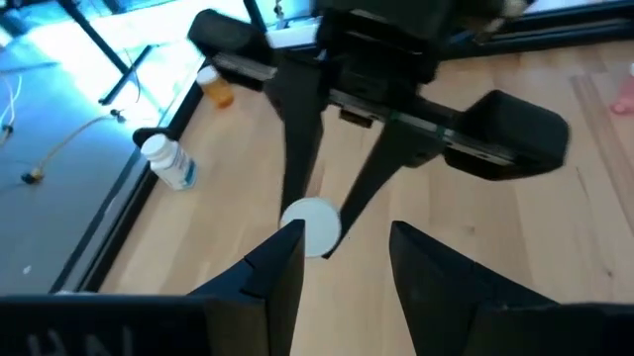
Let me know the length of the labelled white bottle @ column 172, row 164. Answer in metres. 0.093 metres
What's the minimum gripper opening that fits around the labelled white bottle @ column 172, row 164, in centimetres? 5.2 centimetres
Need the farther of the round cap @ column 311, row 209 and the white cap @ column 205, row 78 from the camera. the white cap
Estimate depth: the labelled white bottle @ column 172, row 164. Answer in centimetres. 46.9 centimetres
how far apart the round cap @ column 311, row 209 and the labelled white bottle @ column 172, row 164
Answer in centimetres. 38.9 centimetres
